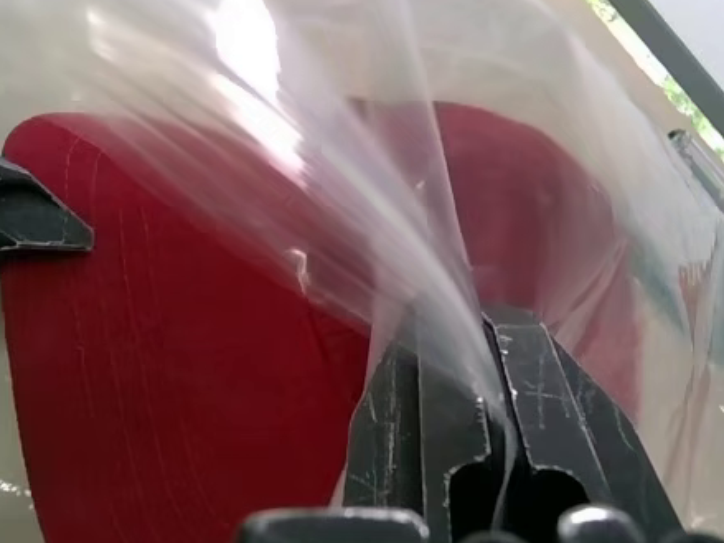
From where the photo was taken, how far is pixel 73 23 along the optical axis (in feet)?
0.729

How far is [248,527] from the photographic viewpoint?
0.061 metres

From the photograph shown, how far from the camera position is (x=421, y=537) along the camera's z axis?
0.196 ft

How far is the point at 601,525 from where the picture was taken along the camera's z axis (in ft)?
0.196

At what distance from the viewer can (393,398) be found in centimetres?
7.3

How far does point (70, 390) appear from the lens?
15.7cm

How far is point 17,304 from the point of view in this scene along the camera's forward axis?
0.160 meters

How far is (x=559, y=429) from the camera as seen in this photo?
0.066 meters
